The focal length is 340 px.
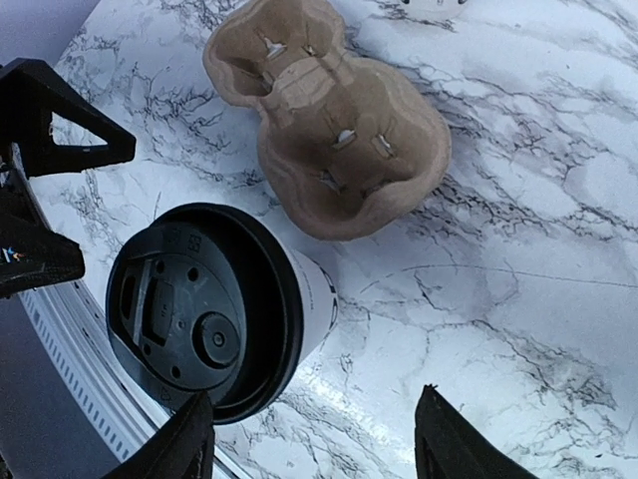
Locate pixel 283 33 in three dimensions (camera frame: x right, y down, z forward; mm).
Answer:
(-24, -173, 258)

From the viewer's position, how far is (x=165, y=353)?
115 millimetres

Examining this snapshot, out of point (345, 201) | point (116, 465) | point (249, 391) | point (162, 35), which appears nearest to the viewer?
point (249, 391)

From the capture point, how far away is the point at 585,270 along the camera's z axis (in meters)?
0.177

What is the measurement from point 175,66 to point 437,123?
0.892 ft

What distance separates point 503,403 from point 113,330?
227 mm

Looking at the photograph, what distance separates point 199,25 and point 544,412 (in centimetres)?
45.9

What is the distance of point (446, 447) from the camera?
0.070 m

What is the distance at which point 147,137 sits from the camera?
30.4cm

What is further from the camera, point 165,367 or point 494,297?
point 494,297

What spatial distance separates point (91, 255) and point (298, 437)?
268 mm

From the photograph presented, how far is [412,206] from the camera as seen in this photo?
0.581ft

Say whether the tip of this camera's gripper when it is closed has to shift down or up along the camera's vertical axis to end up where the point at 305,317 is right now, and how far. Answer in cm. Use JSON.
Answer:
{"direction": "up", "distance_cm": 2.3}

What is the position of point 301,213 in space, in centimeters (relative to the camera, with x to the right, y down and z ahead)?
(-0.6, -1.4, 19.7)

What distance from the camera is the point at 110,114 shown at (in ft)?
1.090

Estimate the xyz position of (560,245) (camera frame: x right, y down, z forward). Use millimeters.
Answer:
(163, 6, 185)

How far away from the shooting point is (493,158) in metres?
0.206

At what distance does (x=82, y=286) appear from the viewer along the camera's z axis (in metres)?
0.310

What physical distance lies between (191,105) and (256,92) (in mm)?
82

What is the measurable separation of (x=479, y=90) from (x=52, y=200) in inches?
18.72

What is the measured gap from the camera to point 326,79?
202 mm

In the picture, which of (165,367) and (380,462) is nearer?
(165,367)

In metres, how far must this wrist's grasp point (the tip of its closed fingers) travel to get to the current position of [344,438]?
0.148

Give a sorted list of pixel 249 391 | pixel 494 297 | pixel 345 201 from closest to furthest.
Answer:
pixel 249 391, pixel 494 297, pixel 345 201

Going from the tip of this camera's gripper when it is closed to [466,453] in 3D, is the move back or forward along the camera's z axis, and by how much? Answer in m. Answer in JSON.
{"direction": "back", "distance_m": 0.034}

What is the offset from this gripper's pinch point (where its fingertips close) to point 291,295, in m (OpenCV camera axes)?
(-0.008, -0.032, 0.020)

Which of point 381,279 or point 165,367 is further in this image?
point 381,279
